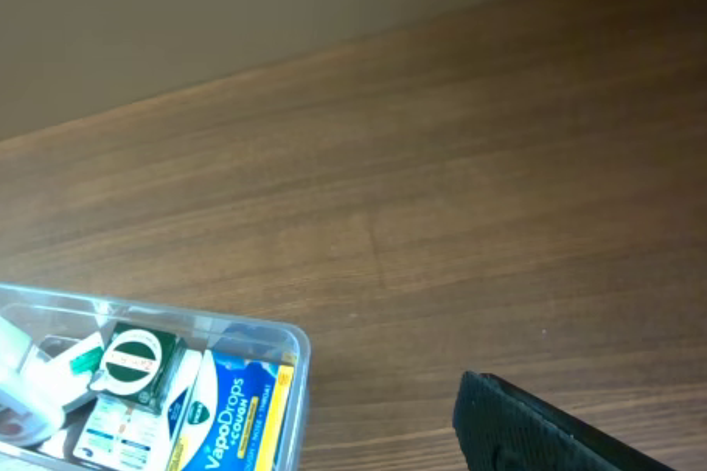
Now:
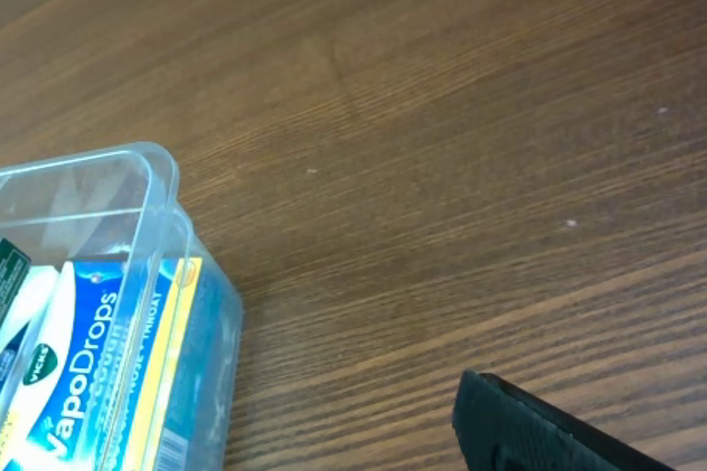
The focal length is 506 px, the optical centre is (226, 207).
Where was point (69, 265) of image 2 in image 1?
[208, 352]
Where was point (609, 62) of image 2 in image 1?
[526, 293]
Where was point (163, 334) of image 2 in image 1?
[272, 410]
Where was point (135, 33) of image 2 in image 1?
[230, 160]
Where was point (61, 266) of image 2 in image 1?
[203, 352]
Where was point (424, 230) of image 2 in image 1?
[413, 371]
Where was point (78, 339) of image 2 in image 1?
[221, 403]
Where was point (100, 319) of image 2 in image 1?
[234, 394]
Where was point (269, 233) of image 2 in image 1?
[324, 351]
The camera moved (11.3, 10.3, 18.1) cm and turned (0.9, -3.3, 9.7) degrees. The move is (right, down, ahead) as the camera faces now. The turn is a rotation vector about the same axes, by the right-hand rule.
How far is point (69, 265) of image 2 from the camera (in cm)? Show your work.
Same point in image 1: (208, 352)
Lens distortion: small
Corrected for the turn = (208, 352) rotated by (-0.9, 3.3, -9.7) degrees = (263, 359)
Parallax in x = 263 - 69 = 194 px
Pixels from centre = 263 - 226 = 37 px
Depth = (focal length × move right - pixels from centre × move ahead) / parallax = (506 × 11.3 - 37 × 18.1) / 194 = (5717.8 - 669.7) / 194 = 5048.1 / 194 = 26.0 cm
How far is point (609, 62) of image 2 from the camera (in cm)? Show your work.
Same point in image 1: (526, 293)
Lens distortion: small
Corrected for the turn = (526, 293) rotated by (-0.9, 3.3, -9.7) degrees = (579, 248)
Parallax in y = 248 - 62 = 186 px
Pixels from centre = 248 - 207 = 41 px
Depth = (focal length × move down - pixels from centre × move ahead) / parallax = (506 × 10.3 - 41 × 18.1) / 186 = (5211.8 - 742.1) / 186 = 4469.7 / 186 = 24.0 cm
